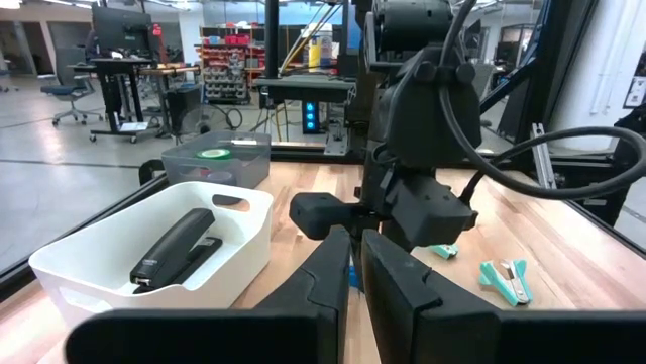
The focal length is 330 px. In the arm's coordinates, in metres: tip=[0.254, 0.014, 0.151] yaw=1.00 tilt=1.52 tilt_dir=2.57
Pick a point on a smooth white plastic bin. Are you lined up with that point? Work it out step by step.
Smooth white plastic bin: at (84, 264)
Spot straight below the gripper: below the picture
Error right in the picture ≈ -0.234 m
Error up in the picture ≈ 0.155 m
Picture right, in the arm's axes = (cos(yaw), sin(yaw)) = (cos(1.00), sin(1.00)) = (0.540, 0.841)
Picture up, in the arm's axes = (-sin(yaw), cos(yaw)) = (-0.841, 0.540)
Move = error right · picture right + error up · picture up = -0.234 · (0.540, 0.841) + 0.155 · (-0.841, 0.540) = (-0.257, -0.113) m
Target = tip + move = (0.254, 0.014) + (-0.257, -0.113) = (-0.003, -0.099) m
Length of the move = √((-0.257)² + (-0.113)²) = 0.281 m
Lined up (within 0.02 m)? 0.281 ≥ 0.02, so no
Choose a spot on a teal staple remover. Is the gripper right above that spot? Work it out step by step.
Teal staple remover: at (512, 287)
Spot straight below the gripper: below the picture
Error right in the picture ≈ 0.202 m
Error up in the picture ≈ 0.200 m
Picture right, in the arm's axes = (cos(yaw), sin(yaw)) = (cos(1.00), sin(1.00)) = (0.540, 0.841)
Picture up, in the arm's axes = (-sin(yaw), cos(yaw)) = (-0.841, 0.540)
Move = error right · picture right + error up · picture up = 0.202 · (0.540, 0.841) + 0.200 · (-0.841, 0.540) = (-0.059, 0.278) m
Target = tip + move = (0.254, 0.014) + (-0.059, 0.278) = (0.195, 0.292) m
Length of the move = √((-0.059)² + 0.278²) = 0.284 m
Lined up (within 0.02 m)? 0.284 ≥ 0.02, so no
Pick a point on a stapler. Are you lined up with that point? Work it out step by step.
Stapler: at (185, 247)
Spot straight below the gripper: below the picture
Error right in the picture ≈ -0.165 m
Error up in the picture ≈ 0.211 m
Picture right, in the arm's axes = (cos(yaw), sin(yaw)) = (cos(1.00), sin(1.00)) = (0.540, 0.841)
Picture up, in the arm's axes = (-sin(yaw), cos(yaw)) = (-0.841, 0.540)
Move = error right · picture right + error up · picture up = -0.165 · (0.540, 0.841) + 0.211 · (-0.841, 0.540) = (-0.267, -0.025) m
Target = tip + move = (0.254, 0.014) + (-0.267, -0.025) = (-0.013, -0.011) m
Length of the move = √((-0.267)² + (-0.025)²) = 0.268 m
Lined up (within 0.02 m)? 0.268 ≥ 0.02, so no
